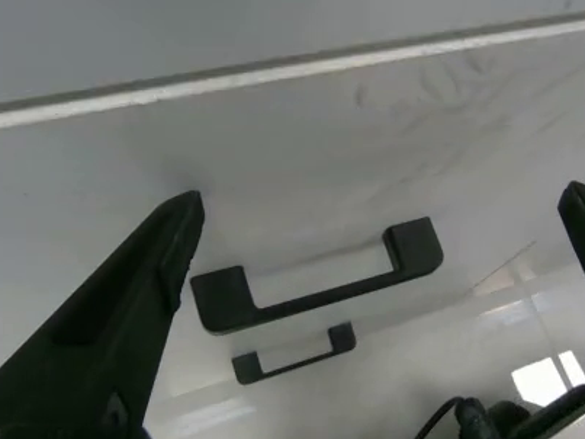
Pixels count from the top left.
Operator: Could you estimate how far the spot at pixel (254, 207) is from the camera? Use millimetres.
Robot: Approximately 145 mm.
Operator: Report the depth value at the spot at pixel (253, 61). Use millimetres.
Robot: Approximately 95 mm.
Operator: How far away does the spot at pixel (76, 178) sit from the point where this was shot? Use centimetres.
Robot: Approximately 11.3 cm.
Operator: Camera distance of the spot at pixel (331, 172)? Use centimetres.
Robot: Approximately 13.6 cm.
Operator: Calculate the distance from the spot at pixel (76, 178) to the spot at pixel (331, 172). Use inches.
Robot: Approximately 2.5 in.
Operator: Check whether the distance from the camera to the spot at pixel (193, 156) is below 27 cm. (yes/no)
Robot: Yes.
